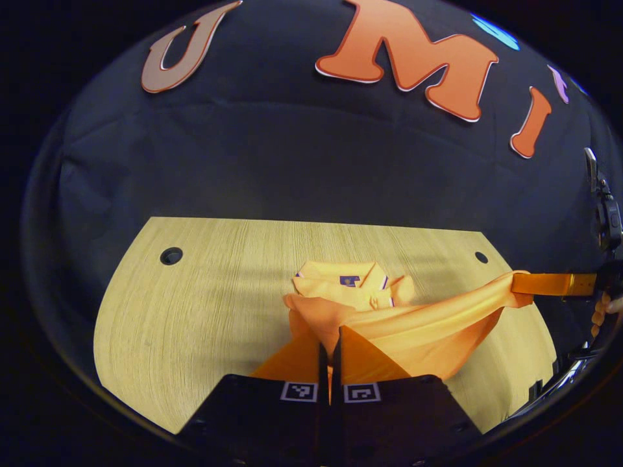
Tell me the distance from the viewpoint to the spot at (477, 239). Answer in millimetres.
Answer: 499 millimetres
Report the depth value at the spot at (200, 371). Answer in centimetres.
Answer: 20.7 centimetres
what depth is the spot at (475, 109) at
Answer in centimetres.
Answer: 23.7 centimetres
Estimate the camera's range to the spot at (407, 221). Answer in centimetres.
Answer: 49.2 centimetres
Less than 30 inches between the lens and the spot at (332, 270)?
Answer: yes
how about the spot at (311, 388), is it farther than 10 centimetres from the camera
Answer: no
